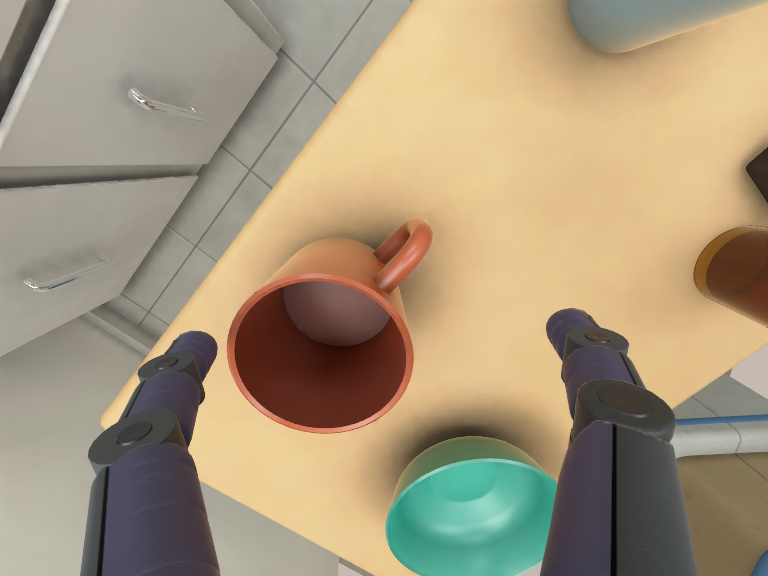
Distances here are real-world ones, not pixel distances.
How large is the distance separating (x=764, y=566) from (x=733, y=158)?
19.27 inches

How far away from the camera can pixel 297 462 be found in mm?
293

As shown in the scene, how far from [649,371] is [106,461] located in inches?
13.16

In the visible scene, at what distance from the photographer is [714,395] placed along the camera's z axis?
0.566 m

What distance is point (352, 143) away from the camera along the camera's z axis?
0.203 m

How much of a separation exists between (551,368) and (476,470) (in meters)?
0.112

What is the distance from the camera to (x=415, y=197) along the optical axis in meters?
0.214

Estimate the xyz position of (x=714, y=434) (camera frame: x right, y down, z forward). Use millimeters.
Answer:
(490, 217, 493)

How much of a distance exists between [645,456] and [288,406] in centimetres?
15.6

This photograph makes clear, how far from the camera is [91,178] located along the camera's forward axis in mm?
591

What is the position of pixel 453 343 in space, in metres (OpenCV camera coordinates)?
(0.053, 0.042, 0.253)

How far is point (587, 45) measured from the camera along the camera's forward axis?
187mm

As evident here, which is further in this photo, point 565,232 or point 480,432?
point 480,432

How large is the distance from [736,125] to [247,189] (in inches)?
39.81

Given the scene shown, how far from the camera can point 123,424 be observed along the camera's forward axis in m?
0.082

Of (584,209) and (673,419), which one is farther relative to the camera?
(584,209)

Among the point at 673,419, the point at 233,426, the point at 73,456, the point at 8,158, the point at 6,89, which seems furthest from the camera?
the point at 73,456

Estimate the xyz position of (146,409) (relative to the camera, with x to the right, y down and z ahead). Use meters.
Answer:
(-0.062, 0.032, 0.087)

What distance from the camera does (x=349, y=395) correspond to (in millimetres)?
194

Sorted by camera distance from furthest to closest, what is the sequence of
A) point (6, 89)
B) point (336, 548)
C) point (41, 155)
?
point (41, 155) > point (6, 89) > point (336, 548)

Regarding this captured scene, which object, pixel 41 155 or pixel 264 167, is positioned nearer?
pixel 41 155

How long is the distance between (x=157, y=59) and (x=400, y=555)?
27.31 inches

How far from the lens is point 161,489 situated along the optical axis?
0.064m
